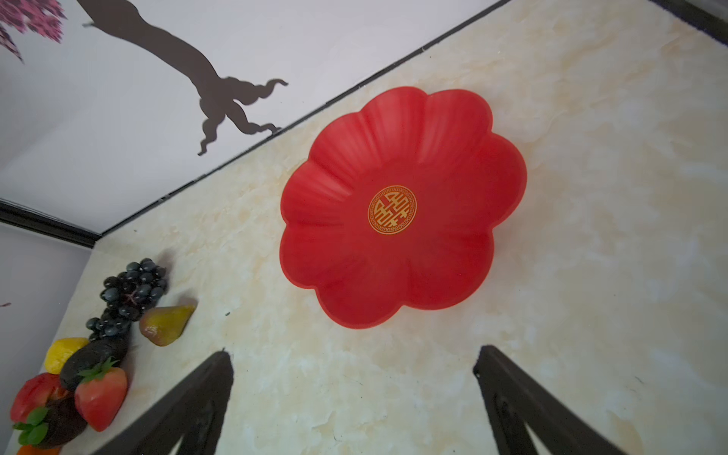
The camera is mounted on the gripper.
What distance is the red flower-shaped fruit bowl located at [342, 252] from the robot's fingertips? The distance from the fingertips to the red flower-shaped fruit bowl located at [342, 252] is 21 cm.
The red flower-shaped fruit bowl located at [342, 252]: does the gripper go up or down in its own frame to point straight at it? For pointing at the red flower-shaped fruit bowl located at [342, 252], the required vertical shift in the tool frame is down.
